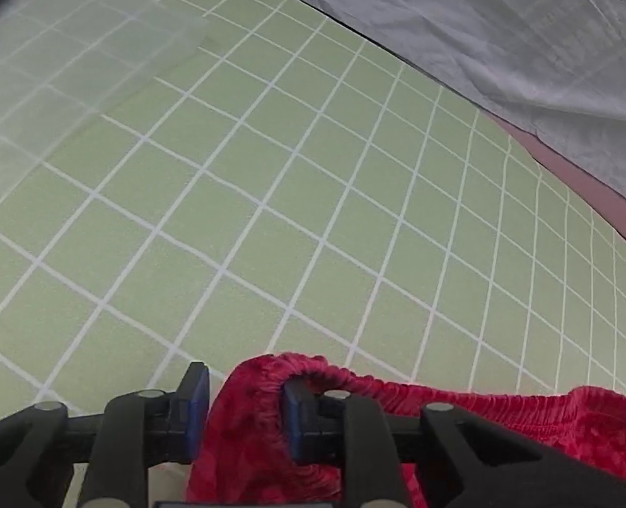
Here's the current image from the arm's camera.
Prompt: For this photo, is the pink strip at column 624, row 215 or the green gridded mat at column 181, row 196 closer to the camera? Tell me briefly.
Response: It looks like the green gridded mat is nearer.

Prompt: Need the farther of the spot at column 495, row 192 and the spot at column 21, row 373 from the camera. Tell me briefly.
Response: The spot at column 495, row 192 is farther.

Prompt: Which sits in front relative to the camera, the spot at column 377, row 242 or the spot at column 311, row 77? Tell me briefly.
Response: That's the spot at column 377, row 242.

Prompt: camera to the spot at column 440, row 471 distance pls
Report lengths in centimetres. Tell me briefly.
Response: 7.9 centimeters, roughly.

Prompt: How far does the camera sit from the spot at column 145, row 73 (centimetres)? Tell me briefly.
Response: About 26.3 centimeters.

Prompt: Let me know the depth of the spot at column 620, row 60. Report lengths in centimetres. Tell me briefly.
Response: 30.9 centimeters from the camera.

